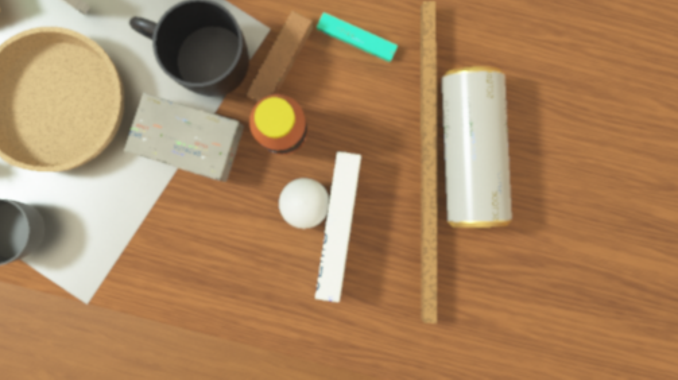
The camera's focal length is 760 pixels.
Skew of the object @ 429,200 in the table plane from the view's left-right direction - 90 deg
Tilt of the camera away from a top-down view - 1 deg
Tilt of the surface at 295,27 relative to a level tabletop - 0 deg
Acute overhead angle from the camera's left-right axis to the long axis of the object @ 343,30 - 25 deg
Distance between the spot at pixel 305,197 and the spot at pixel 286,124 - 8.1 cm
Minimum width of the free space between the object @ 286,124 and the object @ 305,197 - 2.5 cm
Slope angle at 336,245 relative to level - 0 deg
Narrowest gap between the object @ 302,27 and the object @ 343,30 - 0.4 cm
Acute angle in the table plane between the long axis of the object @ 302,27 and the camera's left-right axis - 62 deg
